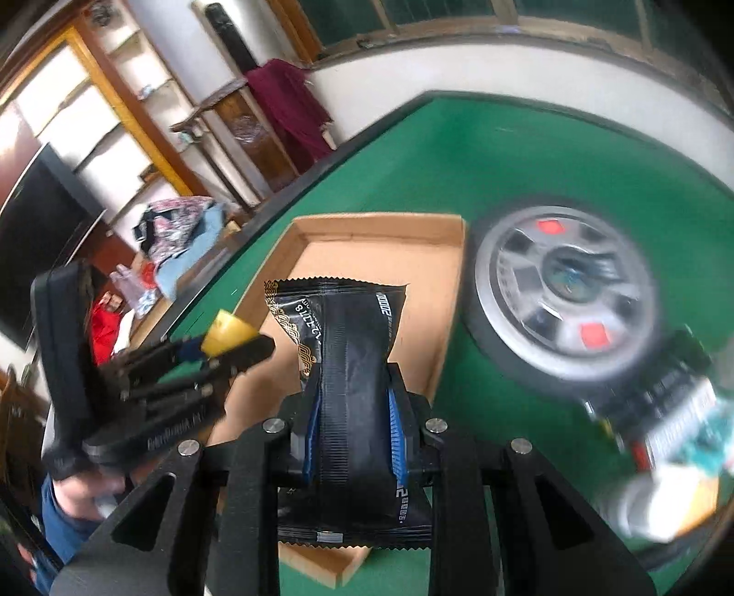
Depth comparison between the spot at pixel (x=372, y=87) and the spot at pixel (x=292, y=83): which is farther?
It's the spot at pixel (x=372, y=87).
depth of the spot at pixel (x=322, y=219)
About 30.5 centimeters from the camera.
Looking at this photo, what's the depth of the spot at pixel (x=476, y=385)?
It's 18.3 centimeters away.
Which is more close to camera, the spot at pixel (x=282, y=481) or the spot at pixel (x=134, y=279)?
Closer: the spot at pixel (x=282, y=481)
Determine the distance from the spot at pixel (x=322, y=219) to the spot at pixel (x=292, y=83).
roughly 84.7 centimeters
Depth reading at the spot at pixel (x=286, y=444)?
Depth: 7.6 centimeters.
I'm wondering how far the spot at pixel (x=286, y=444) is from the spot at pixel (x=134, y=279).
Best guess: 162.6 centimeters.
